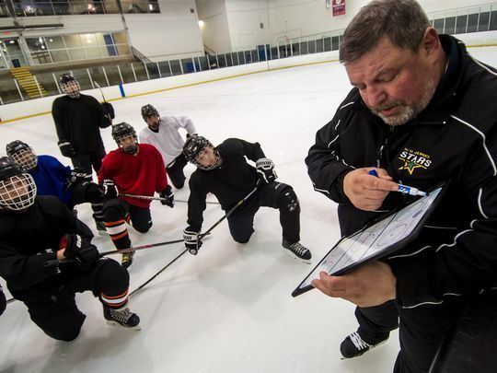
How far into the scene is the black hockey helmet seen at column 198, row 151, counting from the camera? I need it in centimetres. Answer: The camera is 249.6 centimetres from the black hockey helmet seen at column 198, row 151.
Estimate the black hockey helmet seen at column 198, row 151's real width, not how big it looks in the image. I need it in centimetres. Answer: I'd estimate 20.3 centimetres.
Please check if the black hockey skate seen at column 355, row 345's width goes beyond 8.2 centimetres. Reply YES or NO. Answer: YES
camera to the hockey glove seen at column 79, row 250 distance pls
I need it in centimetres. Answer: 198.5 centimetres.
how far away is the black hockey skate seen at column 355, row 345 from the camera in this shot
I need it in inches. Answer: I'd estimate 68.6 inches.
